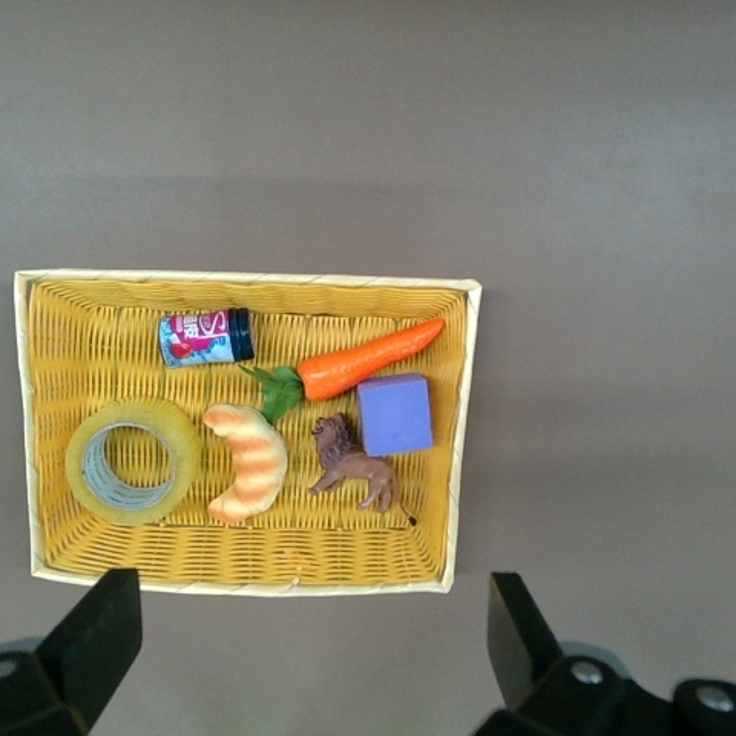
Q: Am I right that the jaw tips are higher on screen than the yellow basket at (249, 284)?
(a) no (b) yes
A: a
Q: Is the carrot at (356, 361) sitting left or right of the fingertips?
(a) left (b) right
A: b
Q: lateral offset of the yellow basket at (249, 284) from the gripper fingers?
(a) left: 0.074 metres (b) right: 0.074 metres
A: a
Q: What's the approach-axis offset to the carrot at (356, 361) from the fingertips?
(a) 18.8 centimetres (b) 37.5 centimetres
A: b
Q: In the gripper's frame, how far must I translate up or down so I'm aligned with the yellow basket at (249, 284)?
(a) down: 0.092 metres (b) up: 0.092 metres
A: b
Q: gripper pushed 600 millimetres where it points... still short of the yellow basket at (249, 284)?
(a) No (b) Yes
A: a
